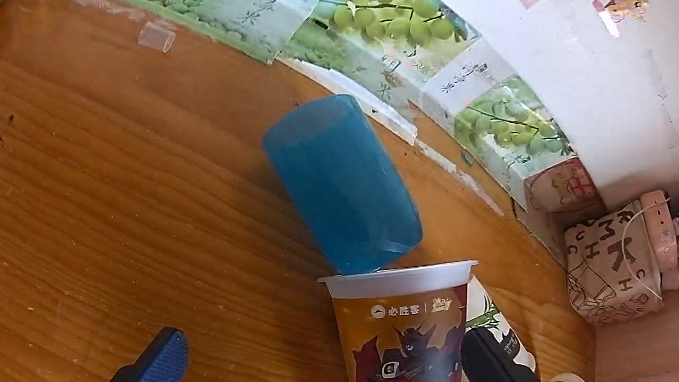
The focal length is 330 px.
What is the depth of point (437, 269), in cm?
14.2
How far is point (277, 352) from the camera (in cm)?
17.9
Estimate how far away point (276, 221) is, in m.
0.205
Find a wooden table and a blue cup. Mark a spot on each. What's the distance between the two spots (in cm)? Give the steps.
Wooden table: pixel (54, 199), depth ≈ 13.9 cm
Blue cup: pixel (339, 184), depth ≈ 17.8 cm
Difference across the image ≈ 16.1 cm
Depth difference = 17.8 - 13.9 = 3.9 cm
Straight-line distance = √(difference across the image² + depth difference²) = √(16.1² + 3.9²) = 16.6 cm
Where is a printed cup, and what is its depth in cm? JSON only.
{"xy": [402, 367], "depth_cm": 14.4}
